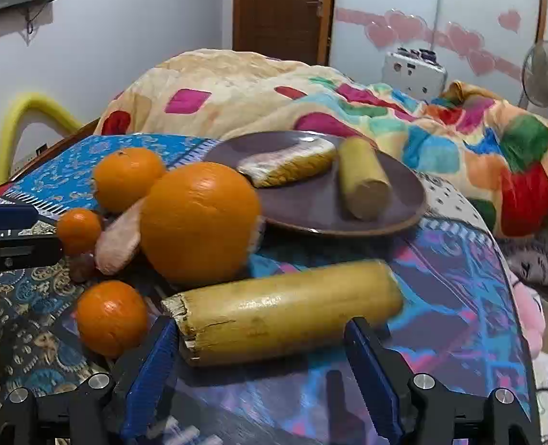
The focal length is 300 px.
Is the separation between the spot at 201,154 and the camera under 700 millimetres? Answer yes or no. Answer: yes
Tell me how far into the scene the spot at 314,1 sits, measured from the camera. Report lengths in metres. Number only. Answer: 2.019
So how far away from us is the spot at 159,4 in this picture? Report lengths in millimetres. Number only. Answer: 1468
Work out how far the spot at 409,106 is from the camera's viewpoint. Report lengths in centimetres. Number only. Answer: 88.0
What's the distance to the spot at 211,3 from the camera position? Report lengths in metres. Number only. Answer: 2.026
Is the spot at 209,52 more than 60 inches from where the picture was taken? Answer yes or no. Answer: no
